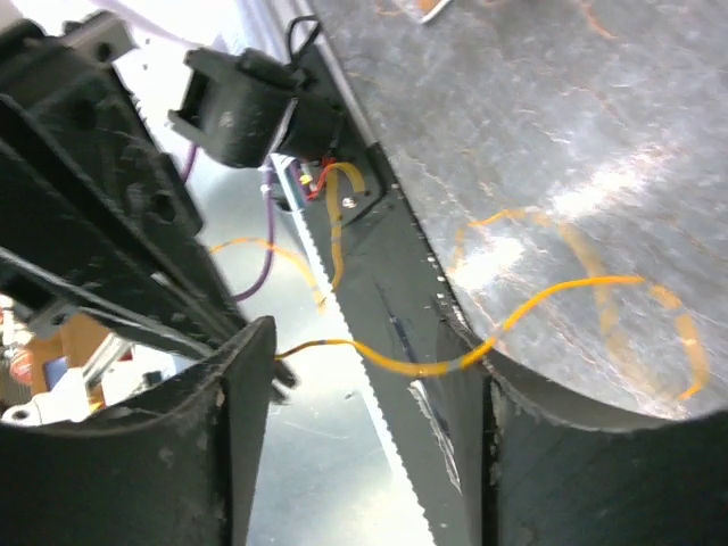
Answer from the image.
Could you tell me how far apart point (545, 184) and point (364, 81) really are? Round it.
Roughly 21 cm
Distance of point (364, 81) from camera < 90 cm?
Yes
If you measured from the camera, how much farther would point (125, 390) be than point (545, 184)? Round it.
Roughly 44 cm
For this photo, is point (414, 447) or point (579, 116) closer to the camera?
Point (579, 116)
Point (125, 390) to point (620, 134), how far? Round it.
Roughly 80 cm
